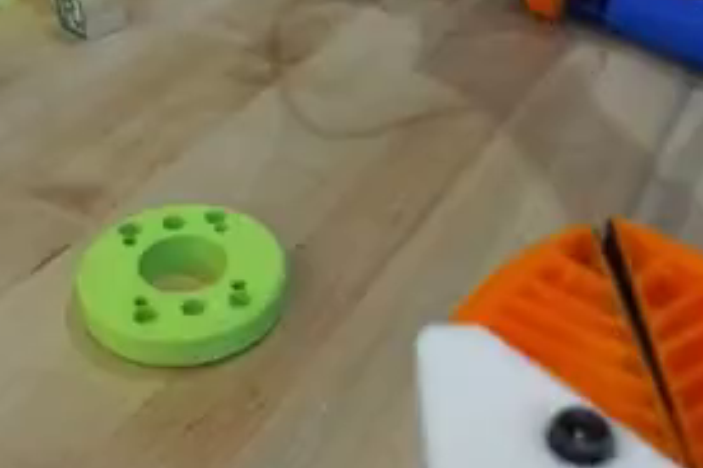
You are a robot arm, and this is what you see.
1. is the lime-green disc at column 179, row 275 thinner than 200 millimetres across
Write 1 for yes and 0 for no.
1
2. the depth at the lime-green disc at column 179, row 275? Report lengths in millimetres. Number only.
416
